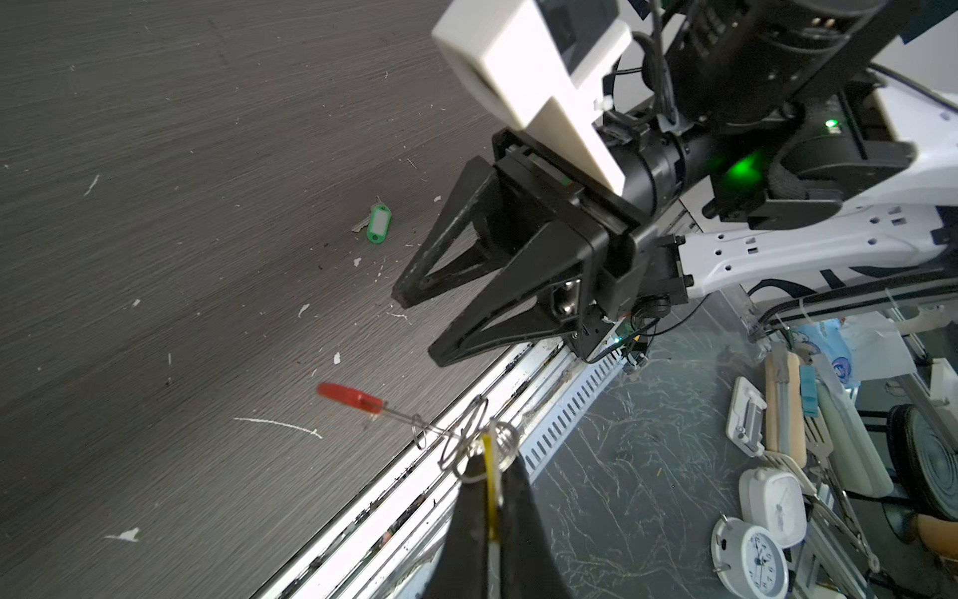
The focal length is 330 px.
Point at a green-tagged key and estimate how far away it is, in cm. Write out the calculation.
Pixel: (380, 215)
Edge pixels: (375, 243), (382, 203)
Size in the image = √((382 - 375)² + (243 - 203)²) = 41 px
Actual size ≈ 4.9 cm
Depth = focal length · actual size / size in the image = 330 · 4.9 / 41 = 39.4 cm
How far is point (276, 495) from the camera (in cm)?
30.7
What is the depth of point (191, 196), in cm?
34.6
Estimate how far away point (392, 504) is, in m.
0.341
